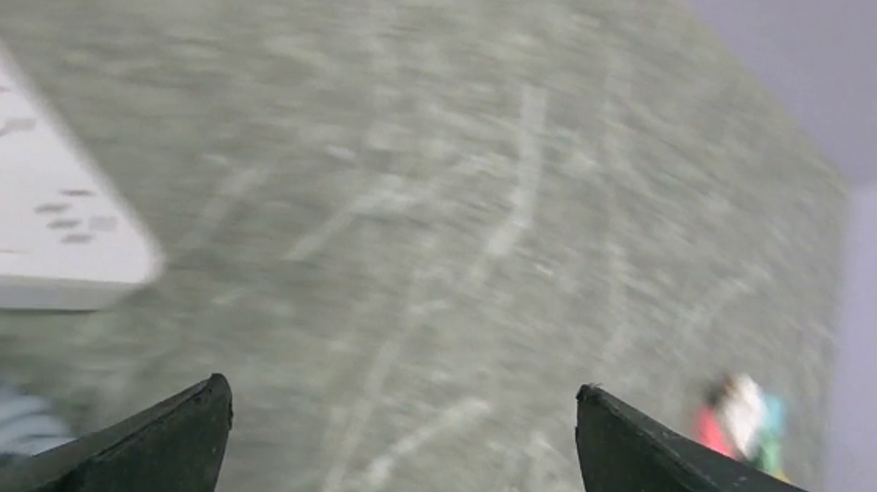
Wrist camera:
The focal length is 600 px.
[request] How far does the TCP still need to travel forward to reach the level of the white socket strip located at (36,232)? I need it in inches.
[reply] About 2.8 inches
[request] lateral delta fingertips to the white socket strip located at (36,232)
I need it in inches.
[reply] 5.0 inches left
